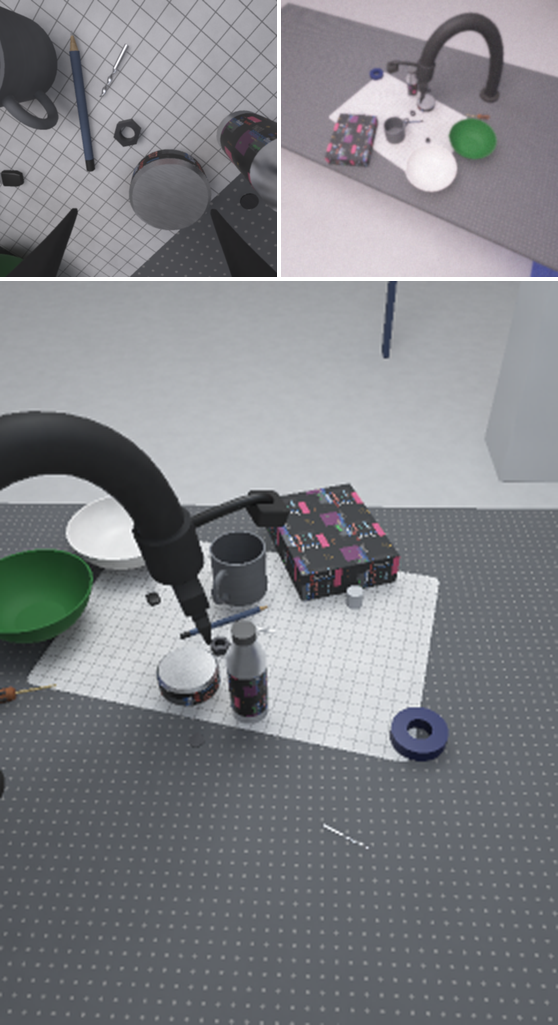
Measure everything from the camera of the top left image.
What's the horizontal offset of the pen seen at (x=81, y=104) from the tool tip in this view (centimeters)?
Left 6.5 centimeters

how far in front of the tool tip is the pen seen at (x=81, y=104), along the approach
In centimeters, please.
10.0 centimeters

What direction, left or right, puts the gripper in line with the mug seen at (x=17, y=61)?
Left

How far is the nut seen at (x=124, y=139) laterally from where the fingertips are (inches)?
Left 0.8 inches

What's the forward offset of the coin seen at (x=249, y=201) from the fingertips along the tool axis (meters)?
0.079 meters

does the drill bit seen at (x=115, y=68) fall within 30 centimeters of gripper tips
Yes

